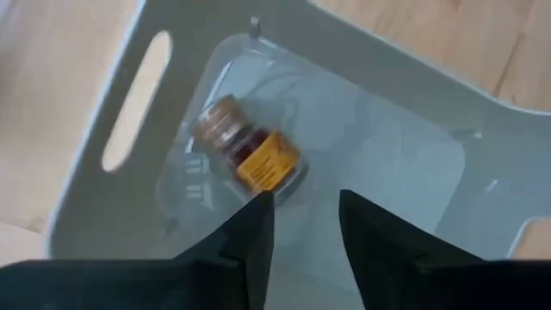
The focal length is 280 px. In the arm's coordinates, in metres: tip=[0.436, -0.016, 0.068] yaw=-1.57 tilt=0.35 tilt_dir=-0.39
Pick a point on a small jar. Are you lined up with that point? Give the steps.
Small jar: pixel (267, 163)
Where the gripper would land: (287, 191)
Gap right in the picture ≈ -0.011 m
Gap up in the picture ≈ 0.016 m
Picture right, in the arm's axes = (cos(yaw), sin(yaw)) = (cos(-1.57), sin(-1.57)) = (0.001, -1.000)
Picture up, in the arm's axes = (-sin(yaw), cos(yaw)) = (1.000, 0.001)
Move = gap right × picture right + gap up × picture up = -0.011 × (0.001, -1.000) + 0.016 × (1.000, 0.001) = (0.016, 0.011) m
Goal = tip + move = (0.436, -0.016) + (0.016, 0.011) = (0.452, -0.005) m
Length of the move = √(0.016² + 0.011²) = 0.019 m
Lined up (within 0.02 m)? 0.019 < 0.02, so yes
